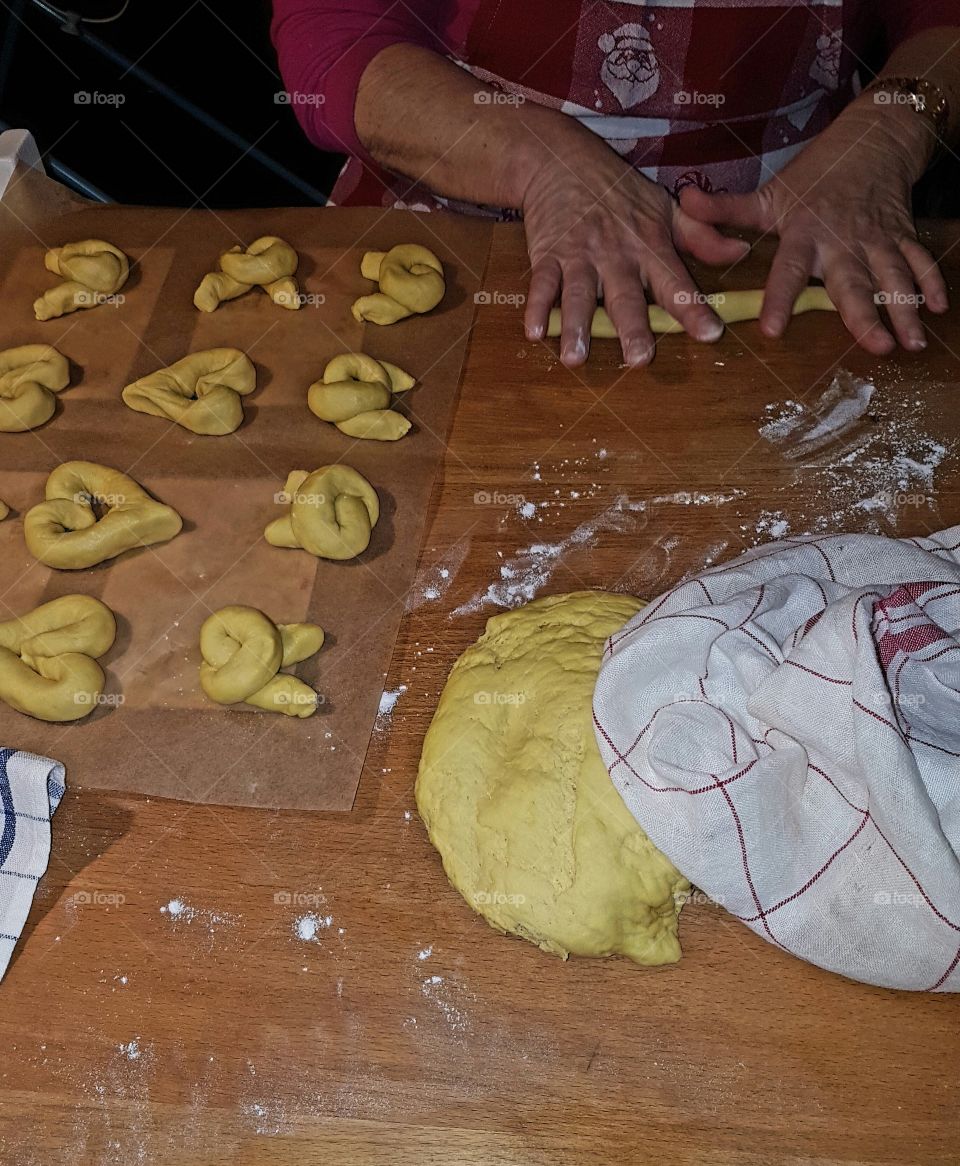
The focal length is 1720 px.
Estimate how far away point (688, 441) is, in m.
1.212
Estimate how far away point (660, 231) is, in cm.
128.4
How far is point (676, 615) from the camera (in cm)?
101.4
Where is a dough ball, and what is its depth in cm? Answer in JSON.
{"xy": [542, 791], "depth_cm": 101.0}
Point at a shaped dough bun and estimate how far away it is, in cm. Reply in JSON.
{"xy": [89, 528], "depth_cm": 117.2}
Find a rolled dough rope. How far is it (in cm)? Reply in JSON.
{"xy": [717, 301], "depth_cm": 125.9}
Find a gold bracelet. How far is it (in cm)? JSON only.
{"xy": [915, 99], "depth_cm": 130.3}
